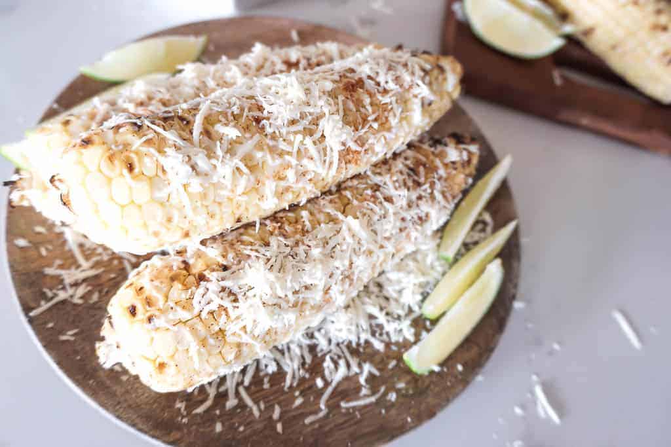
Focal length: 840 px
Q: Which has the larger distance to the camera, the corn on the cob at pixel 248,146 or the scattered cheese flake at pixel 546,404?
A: the scattered cheese flake
